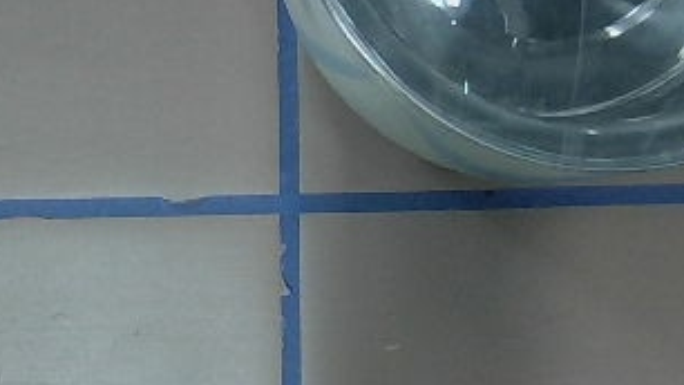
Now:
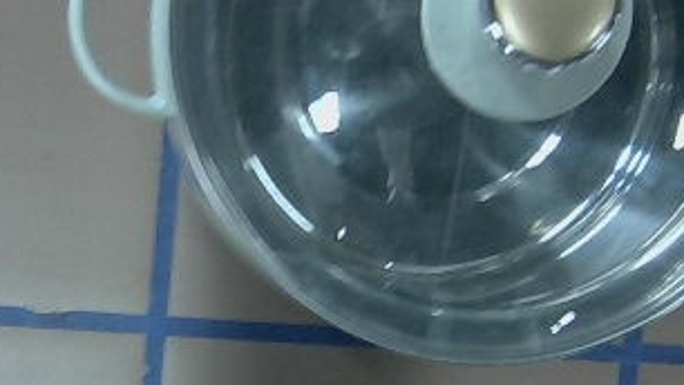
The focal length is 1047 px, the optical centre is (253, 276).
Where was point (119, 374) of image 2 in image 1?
[257, 255]
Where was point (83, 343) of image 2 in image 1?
[219, 228]
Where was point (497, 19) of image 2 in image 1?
out of view
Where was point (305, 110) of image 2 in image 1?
out of view
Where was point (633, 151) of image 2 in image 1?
out of view
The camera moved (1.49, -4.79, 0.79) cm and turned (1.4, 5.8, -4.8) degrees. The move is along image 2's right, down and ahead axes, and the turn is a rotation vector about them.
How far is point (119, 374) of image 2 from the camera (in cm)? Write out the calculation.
Match in image 1: (257, 255)
Lens distortion: small
With the camera's turn undone = (257, 255) rotated by (-1.4, -5.8, 4.8) degrees = (151, 276)
Disparity in y = 276 − 374 = -98 px
Pixels from centre = 276 − 276 = 0 px
Depth = (focal length × move down − pixels from centre × move ahead) / disparity = (1047 × (-4.79) − 0 × 0.79) / (-98) = (-5015.13 − 0) / (-98) = -5015.13 / (-98) = 51.2 cm
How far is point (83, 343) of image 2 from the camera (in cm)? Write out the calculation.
Match in image 1: (219, 228)
Lens distortion: small
With the camera's turn undone = (219, 228) rotated by (-1.4, -5.8, 4.8) degrees = (115, 246)
Disparity in y = 246 − 343 = -97 px
Pixels from centre = 246 − 276 = -30 px
Depth = (focal length × move down − pixels from centre × move ahead) / disparity = (1047 × (-4.79) − (-30) × 0.79) / (-97) = (-5015.13 − (-23.7)) / (-97) = -4991.43 / (-97) = 51.5 cm
